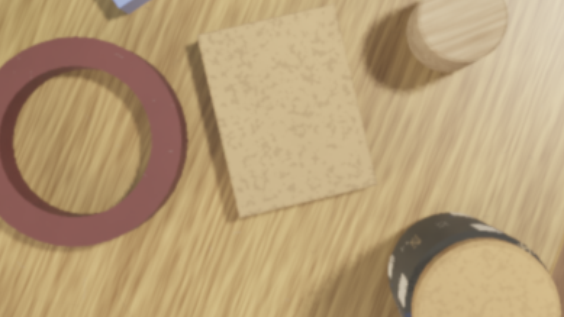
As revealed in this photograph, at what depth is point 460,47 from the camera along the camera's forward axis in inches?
17.61

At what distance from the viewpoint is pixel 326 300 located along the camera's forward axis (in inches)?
20.41

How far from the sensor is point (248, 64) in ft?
1.624

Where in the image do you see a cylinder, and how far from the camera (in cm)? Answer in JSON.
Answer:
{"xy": [457, 22], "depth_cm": 44.7}

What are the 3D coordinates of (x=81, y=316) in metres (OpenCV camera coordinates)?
(-0.103, 0.082, 0.524)

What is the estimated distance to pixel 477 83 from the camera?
51.2 cm

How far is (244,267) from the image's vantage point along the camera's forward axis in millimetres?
520

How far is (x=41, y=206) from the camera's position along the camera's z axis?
0.509 metres

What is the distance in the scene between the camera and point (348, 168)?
49.4 centimetres

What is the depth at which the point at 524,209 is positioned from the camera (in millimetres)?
513

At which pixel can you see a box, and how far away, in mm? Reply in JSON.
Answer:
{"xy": [287, 110], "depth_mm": 495}
